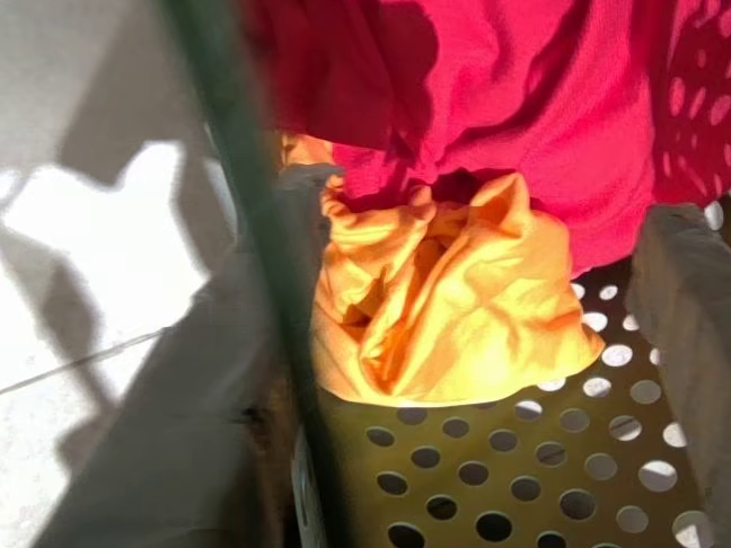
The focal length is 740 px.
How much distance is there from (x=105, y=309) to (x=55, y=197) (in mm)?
75

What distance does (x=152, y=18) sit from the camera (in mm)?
425

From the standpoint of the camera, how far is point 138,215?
45.7 cm

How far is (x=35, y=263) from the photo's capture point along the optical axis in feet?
1.477

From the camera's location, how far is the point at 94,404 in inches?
19.19

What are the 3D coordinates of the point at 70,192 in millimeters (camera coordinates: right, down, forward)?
(-174, -49, 443)

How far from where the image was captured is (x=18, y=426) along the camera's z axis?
18.81 inches

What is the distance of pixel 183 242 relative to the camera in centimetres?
47.1

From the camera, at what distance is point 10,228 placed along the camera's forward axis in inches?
17.34

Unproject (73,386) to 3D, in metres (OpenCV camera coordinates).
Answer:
(-0.185, 0.071, 0.480)

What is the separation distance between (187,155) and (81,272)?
9.7cm

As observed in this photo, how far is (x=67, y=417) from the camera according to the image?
48.4 centimetres

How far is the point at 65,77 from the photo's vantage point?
0.422m

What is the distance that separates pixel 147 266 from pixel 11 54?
14.2 cm

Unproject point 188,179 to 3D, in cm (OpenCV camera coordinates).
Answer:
(-10.9, -5.9, 45.9)
